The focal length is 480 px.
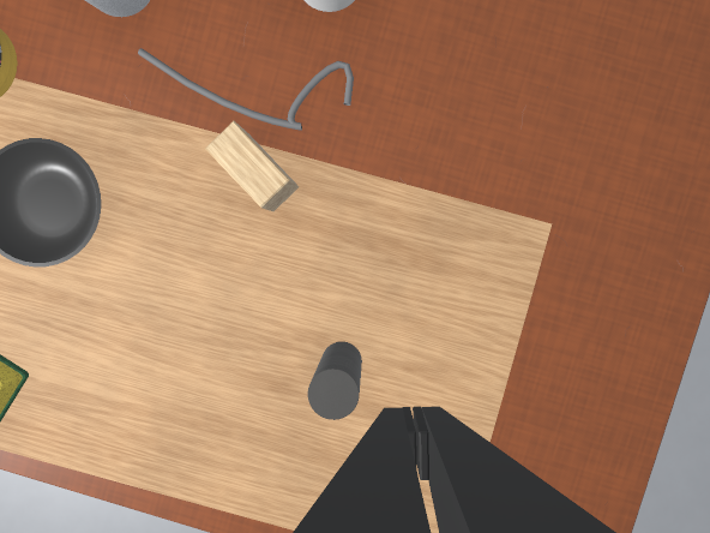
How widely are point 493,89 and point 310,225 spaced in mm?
170

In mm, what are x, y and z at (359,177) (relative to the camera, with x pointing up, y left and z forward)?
(67, -3, 357)

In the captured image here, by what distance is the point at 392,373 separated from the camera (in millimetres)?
363

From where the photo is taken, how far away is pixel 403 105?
0.353 m

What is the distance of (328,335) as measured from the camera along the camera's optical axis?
1.192 ft

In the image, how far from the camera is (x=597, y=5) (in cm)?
34.5

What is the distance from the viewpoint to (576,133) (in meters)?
0.350

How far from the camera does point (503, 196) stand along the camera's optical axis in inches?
13.94

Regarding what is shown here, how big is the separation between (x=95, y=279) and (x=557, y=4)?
1.321 feet

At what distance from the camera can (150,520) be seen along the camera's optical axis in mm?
1071

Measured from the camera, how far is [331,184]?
14.08 inches

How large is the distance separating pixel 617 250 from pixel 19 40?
1.560ft

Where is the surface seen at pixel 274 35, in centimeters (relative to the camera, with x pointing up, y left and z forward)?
(17.2, 6.0, 35.4)

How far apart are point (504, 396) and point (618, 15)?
0.296m
